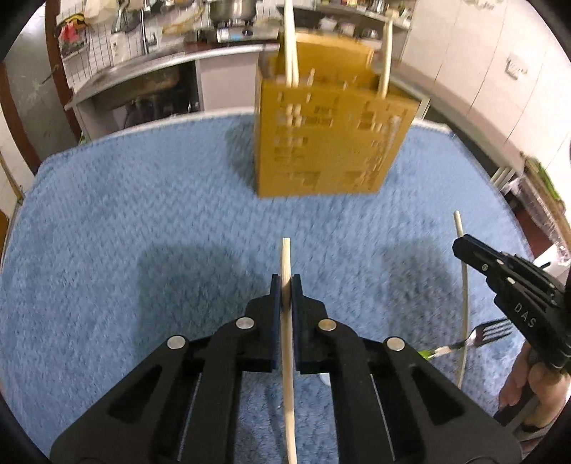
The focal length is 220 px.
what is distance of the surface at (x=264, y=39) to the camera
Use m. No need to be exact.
0.77 metres
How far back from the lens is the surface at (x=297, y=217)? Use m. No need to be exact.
0.23 metres
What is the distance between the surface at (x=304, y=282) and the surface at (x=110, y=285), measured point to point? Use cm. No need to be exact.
20 centimetres
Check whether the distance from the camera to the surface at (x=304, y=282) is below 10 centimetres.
no
